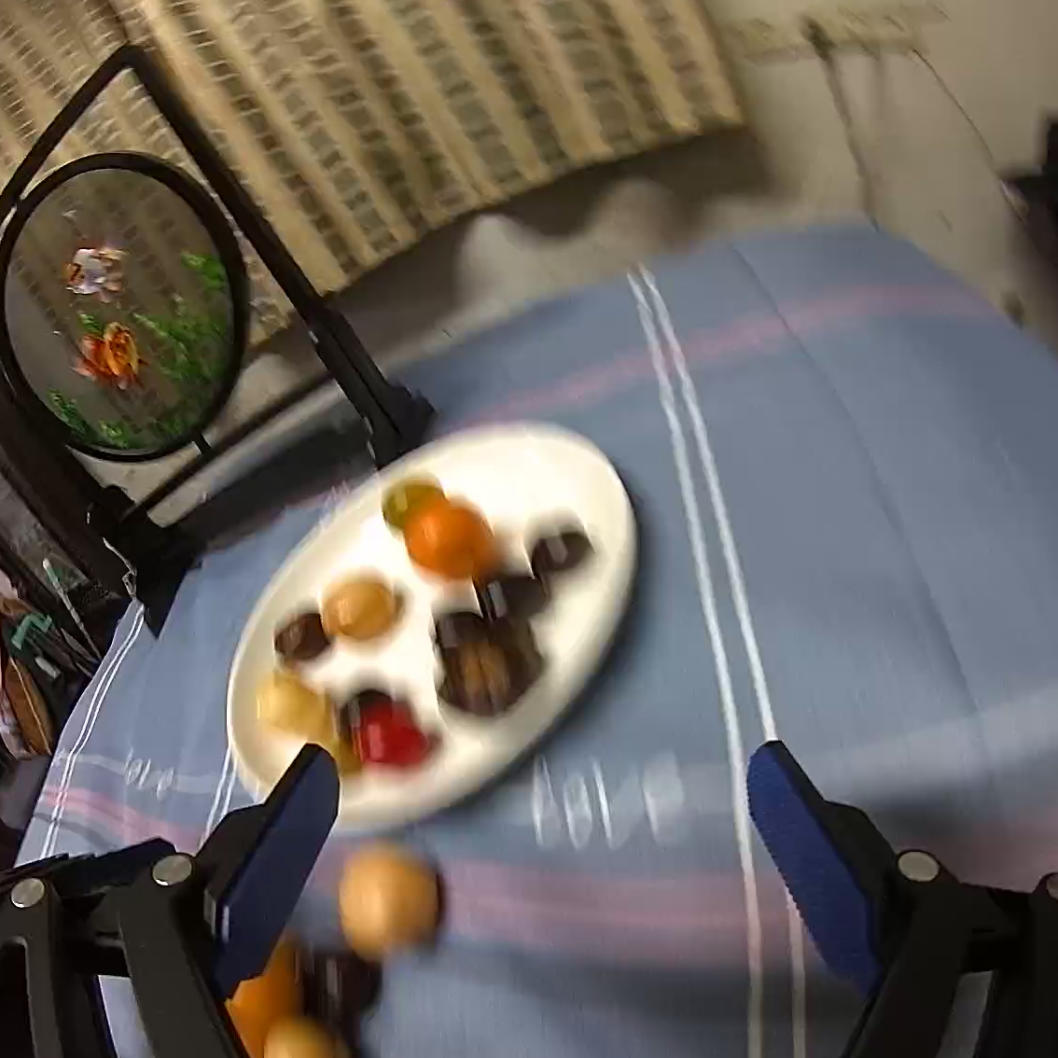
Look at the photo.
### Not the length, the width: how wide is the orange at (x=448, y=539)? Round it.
Something like 2 in.

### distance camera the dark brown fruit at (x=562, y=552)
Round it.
That's 11 in.

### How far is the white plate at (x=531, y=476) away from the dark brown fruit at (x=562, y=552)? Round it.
Somewhere around 3 in.

